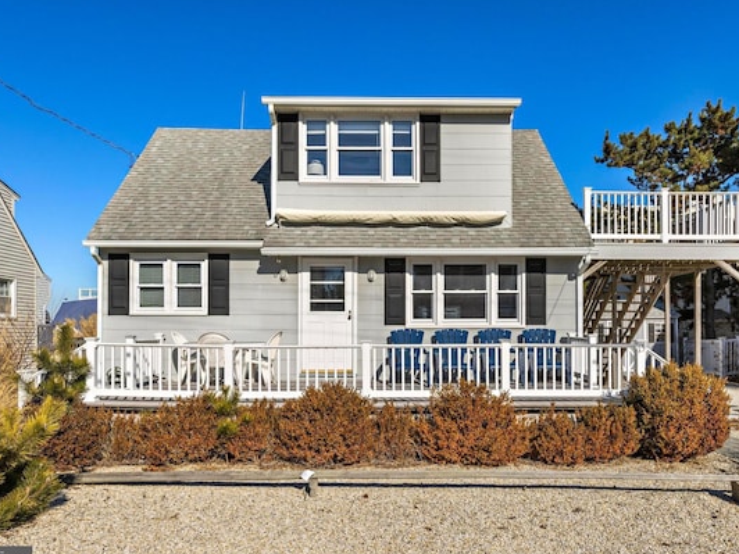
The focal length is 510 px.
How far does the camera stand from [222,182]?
11364mm

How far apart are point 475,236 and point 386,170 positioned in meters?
2.19

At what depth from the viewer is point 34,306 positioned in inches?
804

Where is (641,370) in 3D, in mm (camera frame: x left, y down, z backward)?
(-4118, 1409, -7673)

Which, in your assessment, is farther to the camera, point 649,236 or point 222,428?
point 649,236

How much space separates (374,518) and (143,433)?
10.7 ft

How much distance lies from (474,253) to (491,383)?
2454mm

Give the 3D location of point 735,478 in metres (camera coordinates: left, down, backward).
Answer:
(-3.69, 2.03, -5.08)

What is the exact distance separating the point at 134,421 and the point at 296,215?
4.71 m

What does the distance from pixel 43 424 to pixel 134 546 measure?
1285 mm

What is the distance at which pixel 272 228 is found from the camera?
997 cm

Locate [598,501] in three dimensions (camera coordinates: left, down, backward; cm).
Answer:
(-233, 229, -515)

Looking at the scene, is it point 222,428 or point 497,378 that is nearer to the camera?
point 222,428

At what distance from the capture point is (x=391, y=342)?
9.58 meters

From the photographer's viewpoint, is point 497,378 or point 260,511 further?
point 497,378

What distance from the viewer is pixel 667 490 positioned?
215 inches

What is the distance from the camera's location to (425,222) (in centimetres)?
975

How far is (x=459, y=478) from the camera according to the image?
5.50m

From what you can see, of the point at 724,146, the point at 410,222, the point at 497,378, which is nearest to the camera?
the point at 497,378

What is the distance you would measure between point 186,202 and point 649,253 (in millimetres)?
9279

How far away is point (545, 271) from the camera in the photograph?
32.0 feet

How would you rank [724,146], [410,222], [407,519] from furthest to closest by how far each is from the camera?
[724,146]
[410,222]
[407,519]

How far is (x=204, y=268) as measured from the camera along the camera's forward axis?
1001 centimetres
